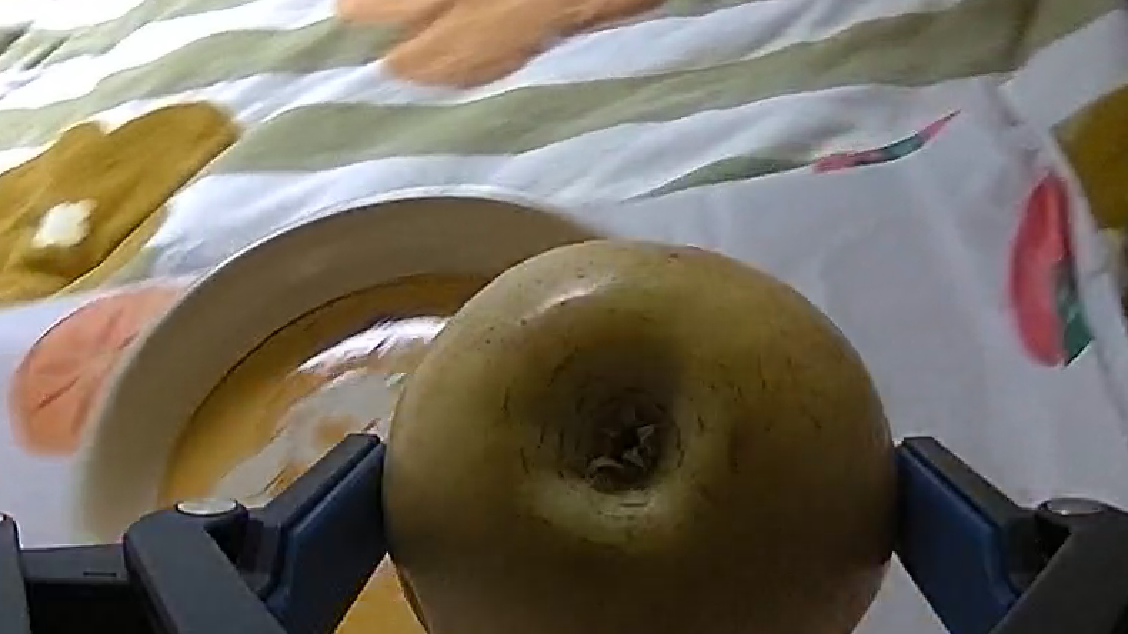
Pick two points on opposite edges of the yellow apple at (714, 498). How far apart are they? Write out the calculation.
True size ~ 5.9 cm
Edge pixels: (385, 467), (893, 515)
Size in pixels = sqrt((893 - 385)**2 + (515 - 467)**2) = 510 px
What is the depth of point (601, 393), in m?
0.115
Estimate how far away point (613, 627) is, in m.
0.108
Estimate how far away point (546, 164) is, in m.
0.715
